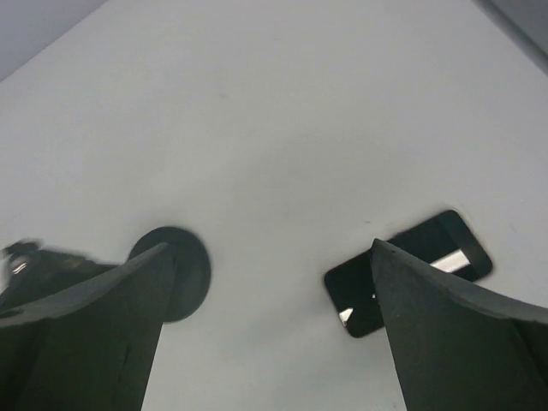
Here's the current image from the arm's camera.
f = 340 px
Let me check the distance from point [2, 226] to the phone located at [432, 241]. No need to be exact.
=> 59 cm
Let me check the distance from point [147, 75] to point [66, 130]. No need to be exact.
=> 15 cm
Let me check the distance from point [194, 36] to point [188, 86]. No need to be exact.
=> 8 cm
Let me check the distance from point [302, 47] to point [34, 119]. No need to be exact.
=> 44 cm
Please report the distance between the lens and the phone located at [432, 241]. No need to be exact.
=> 32 cm
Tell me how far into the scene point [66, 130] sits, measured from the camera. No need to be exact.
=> 50 cm
